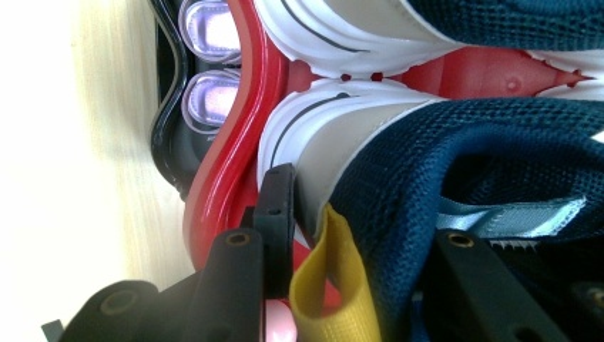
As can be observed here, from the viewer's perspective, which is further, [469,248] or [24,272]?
[24,272]

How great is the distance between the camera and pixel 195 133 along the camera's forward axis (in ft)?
1.068

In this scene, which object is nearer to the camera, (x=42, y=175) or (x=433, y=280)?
(x=433, y=280)

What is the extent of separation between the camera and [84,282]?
1.376ft

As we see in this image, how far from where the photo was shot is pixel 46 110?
35.0cm

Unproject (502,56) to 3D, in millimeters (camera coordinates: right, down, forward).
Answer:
(89, -51, 136)

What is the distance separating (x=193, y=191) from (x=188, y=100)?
0.526ft

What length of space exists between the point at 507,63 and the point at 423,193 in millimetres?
106

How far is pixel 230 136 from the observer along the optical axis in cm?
14.7

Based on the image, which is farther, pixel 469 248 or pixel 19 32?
pixel 19 32

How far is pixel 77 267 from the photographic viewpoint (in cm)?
40.9

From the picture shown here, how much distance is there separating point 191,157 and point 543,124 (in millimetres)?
322

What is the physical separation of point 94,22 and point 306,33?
13.76 inches

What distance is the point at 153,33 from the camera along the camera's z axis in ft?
1.241

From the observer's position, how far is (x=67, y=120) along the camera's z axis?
0.362 m

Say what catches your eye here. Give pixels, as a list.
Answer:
- navy knit collar (455, 177)

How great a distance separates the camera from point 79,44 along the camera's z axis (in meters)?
0.348

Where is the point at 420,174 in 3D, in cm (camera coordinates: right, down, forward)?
(2.8, 0.1, 7.2)
